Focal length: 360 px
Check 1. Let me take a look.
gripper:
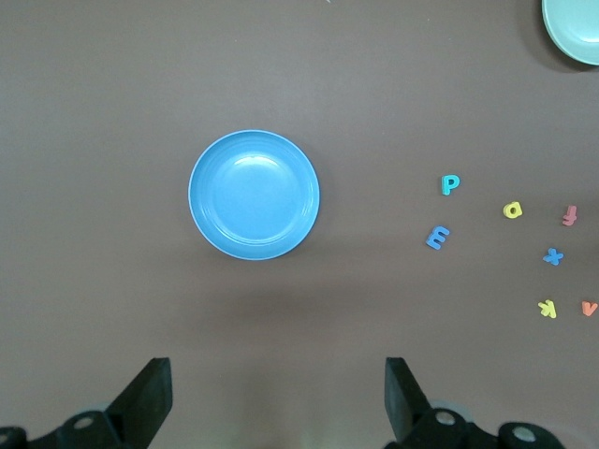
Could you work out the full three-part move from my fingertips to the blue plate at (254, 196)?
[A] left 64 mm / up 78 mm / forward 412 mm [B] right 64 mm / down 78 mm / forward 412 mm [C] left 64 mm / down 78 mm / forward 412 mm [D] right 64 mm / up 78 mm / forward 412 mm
A
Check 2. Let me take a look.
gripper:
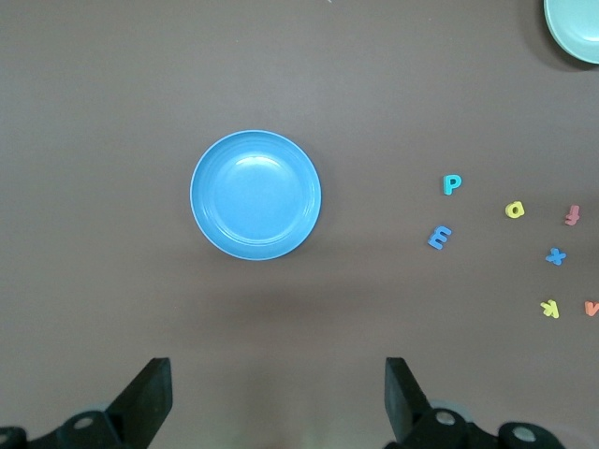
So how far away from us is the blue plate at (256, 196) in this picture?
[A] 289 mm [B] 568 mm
B
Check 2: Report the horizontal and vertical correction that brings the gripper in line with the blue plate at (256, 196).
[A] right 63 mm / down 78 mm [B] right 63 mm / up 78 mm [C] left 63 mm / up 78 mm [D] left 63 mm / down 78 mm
C
